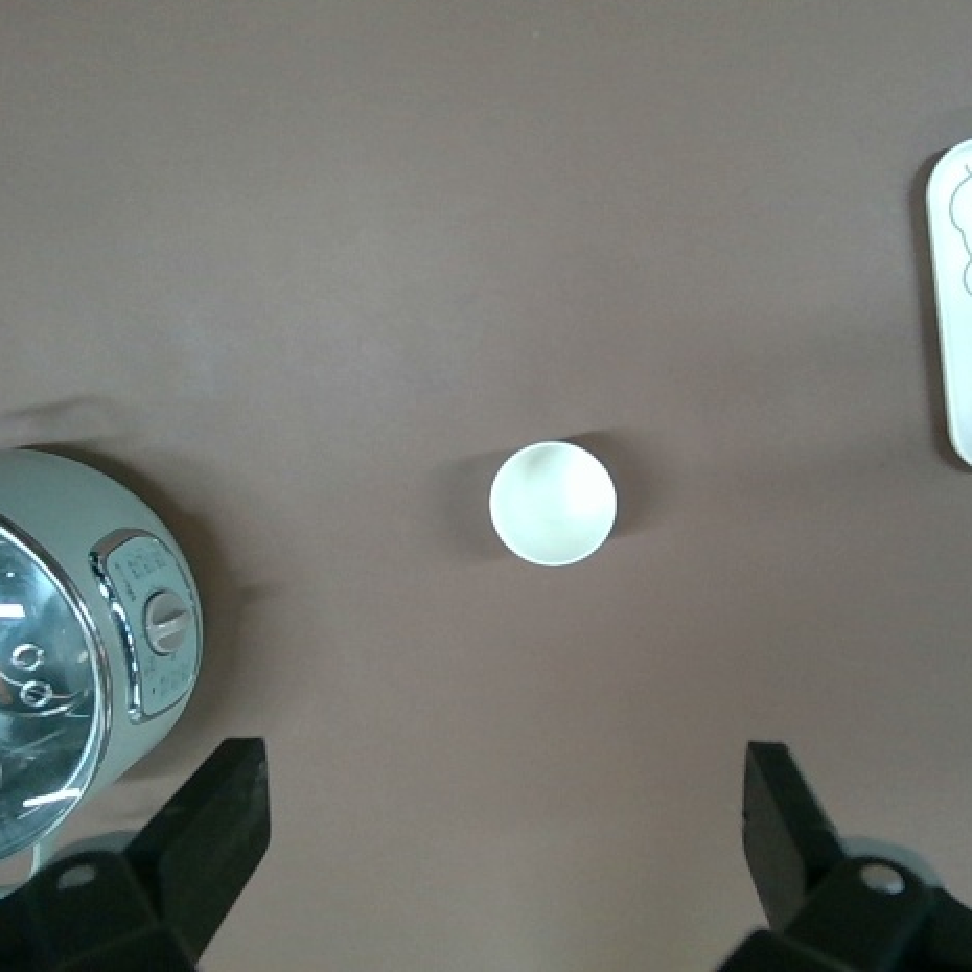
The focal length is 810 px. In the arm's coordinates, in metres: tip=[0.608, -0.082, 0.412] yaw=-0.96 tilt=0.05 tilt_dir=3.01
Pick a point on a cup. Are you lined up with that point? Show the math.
Cup: at (552, 492)
Going straight down, the gripper lands at: (561, 505)
Gap right in the picture ~ -0.006 m
Gap up in the picture ~ 0.008 m
Picture right, in the arm's axes = (cos(yaw), sin(yaw)) = (cos(-0.96), sin(-0.96)) = (0.574, -0.819)
Picture up, in the arm's axes = (-sin(yaw), cos(yaw)) = (0.819, 0.574)
Move = gap right * picture right + gap up * picture up = -0.006 * (0.574, -0.819) + 0.008 * (0.819, 0.574) = (0.003, 0.010) m
New position = tip + move = (0.608, -0.082) + (0.003, 0.010) = (0.611, -0.072) m
Length of the move = sqrt(0.003**2 + 0.010**2) = 0.010 m
Lined up (within 0.02 m)? 0.010 < 0.02, so yes
